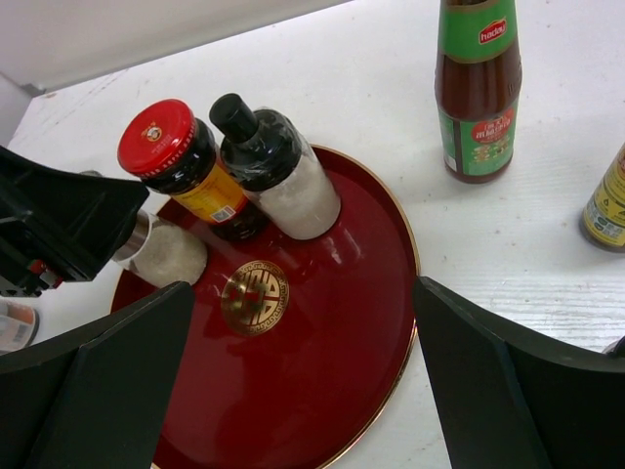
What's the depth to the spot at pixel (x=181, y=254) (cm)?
35.2
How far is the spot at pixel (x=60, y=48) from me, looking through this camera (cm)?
63.9
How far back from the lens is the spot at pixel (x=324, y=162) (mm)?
368
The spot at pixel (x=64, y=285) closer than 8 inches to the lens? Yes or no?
No.
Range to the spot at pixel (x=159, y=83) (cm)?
56.1
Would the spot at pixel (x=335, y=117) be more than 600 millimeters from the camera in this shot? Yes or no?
No.
